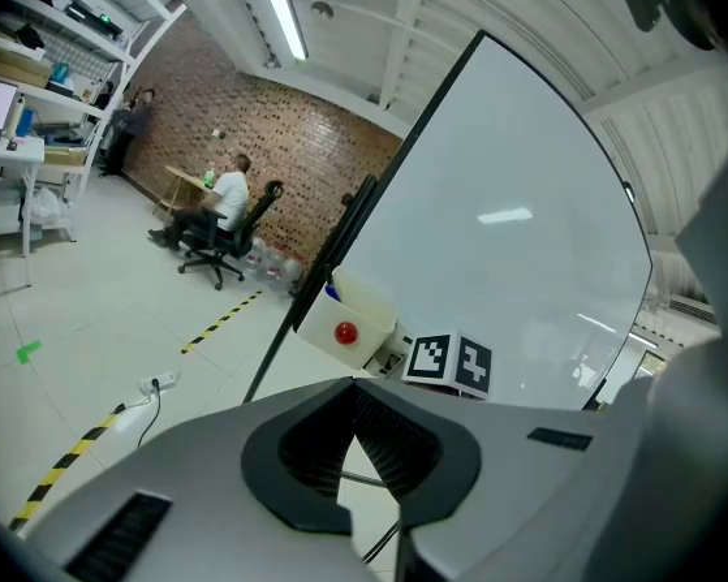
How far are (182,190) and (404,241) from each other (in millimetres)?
3163

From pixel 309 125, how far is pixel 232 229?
5.624 ft

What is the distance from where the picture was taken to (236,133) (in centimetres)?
190.3

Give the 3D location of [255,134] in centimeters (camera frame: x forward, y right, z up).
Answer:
(194.5, -143.6, 207.0)

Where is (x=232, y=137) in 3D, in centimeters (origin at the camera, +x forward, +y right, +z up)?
(191.2, -180.4, 209.2)

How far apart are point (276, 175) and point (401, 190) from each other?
2519mm

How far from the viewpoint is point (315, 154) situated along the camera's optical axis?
2.104 m

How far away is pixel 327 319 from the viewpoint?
0.273 meters

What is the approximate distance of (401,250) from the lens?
35.2 cm

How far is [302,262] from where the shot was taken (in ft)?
7.991

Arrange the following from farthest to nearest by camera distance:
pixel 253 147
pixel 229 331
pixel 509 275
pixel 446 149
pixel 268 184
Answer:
1. pixel 253 147
2. pixel 268 184
3. pixel 229 331
4. pixel 509 275
5. pixel 446 149

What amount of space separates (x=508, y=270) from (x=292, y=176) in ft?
8.453

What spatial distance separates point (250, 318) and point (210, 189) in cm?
143.9

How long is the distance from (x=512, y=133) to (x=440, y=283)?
0.365 m

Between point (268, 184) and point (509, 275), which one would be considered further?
point (268, 184)

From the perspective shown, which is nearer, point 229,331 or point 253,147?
point 229,331

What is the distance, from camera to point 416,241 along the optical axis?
0.347 meters

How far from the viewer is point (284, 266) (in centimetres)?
221.9

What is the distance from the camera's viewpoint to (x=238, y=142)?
1.948 metres

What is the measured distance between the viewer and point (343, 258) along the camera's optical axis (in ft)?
1.162

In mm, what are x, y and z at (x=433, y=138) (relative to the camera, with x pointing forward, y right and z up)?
(295, 132, 280)

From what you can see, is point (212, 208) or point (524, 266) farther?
point (212, 208)

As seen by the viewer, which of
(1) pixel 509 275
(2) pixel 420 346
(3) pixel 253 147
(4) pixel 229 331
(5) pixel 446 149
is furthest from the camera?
(3) pixel 253 147
